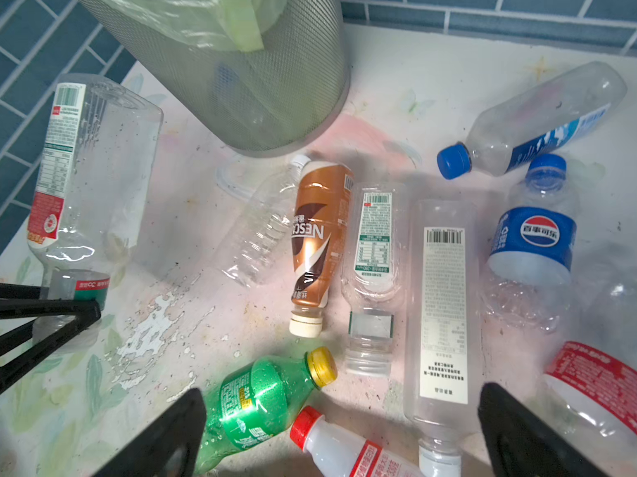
[request] Determine the lateral and vertical displacement of the end effector required to align it with the blue-capped bottle near (537, 119) in the gripper's frame. In centimeters, please.
[reply] right: 18.8; up: 6.6
[request] How far would my fingertips travel in a straight line to get to the blue-label bottle near (537, 239)? In centimeters, please.
[reply] 21.1
[request] lateral offset of the crushed red-label bottle near (605, 389) from the gripper fingers? In centimeters, please.
[reply] right: 17.7
[request] Forward distance along the approach axis, fingertips to the blue-capped bottle near (537, 119)? In centimeters, please.
[reply] 21.7
